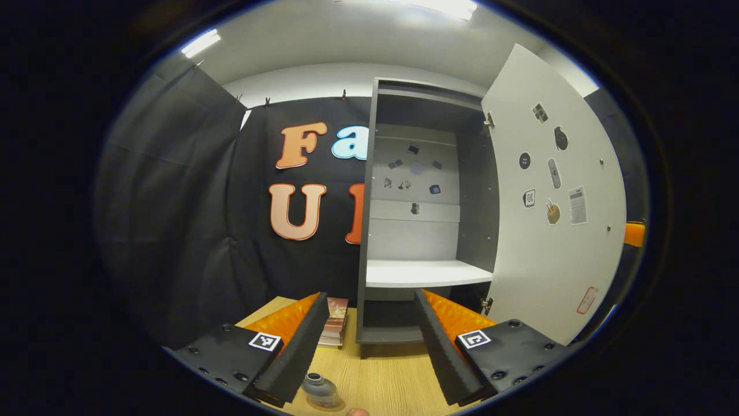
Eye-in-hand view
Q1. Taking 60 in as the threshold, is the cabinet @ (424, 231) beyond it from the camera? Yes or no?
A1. no

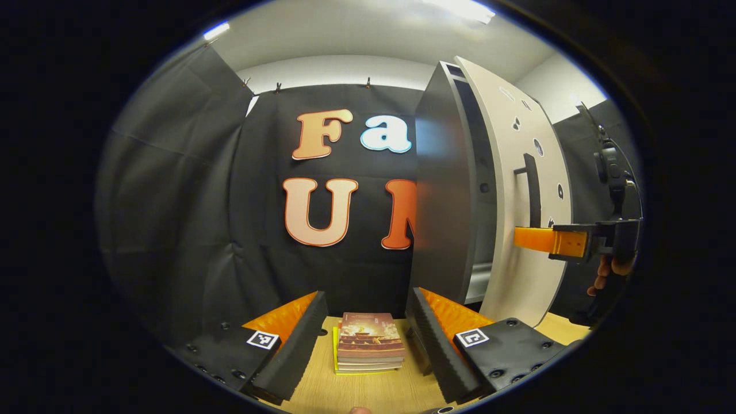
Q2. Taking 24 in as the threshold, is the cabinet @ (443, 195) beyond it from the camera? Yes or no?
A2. no

